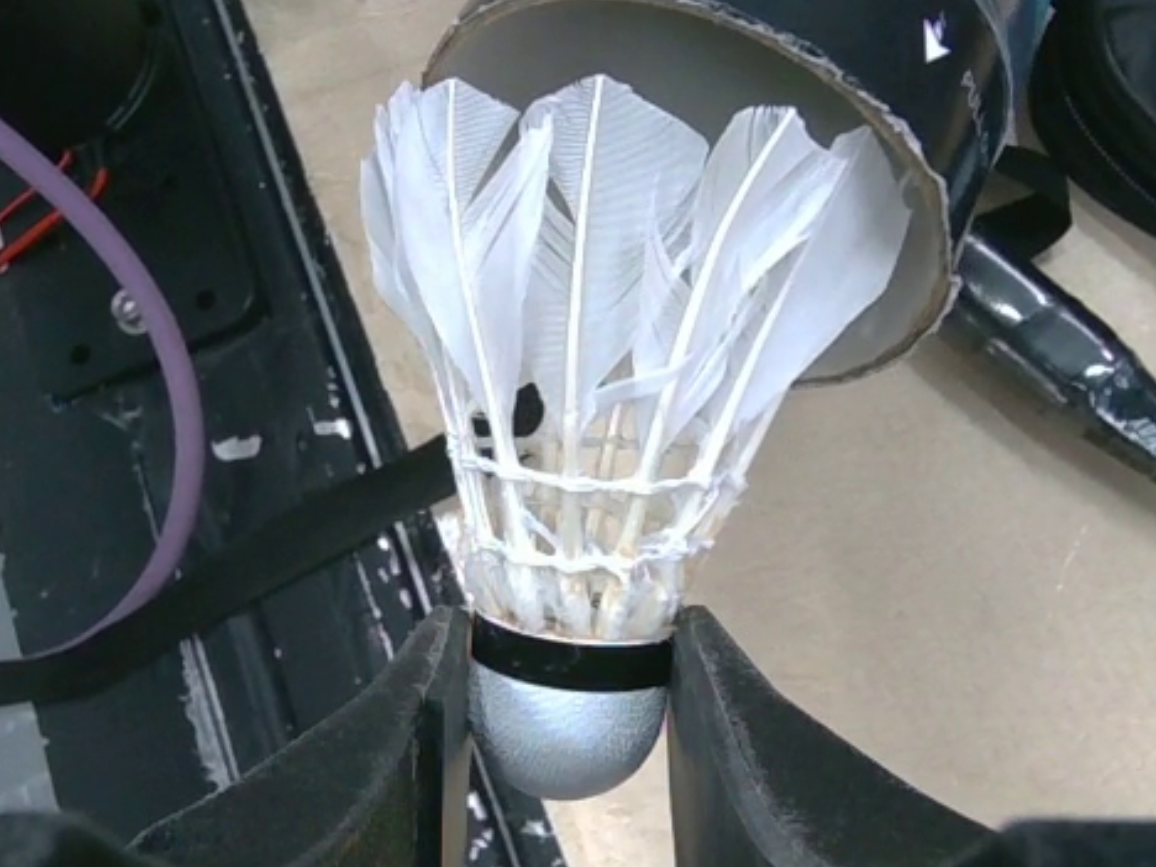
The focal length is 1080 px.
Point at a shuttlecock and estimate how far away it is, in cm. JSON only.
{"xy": [626, 265], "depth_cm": 11.6}
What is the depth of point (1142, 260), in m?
0.273
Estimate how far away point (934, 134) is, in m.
0.122
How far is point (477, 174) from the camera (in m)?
0.115
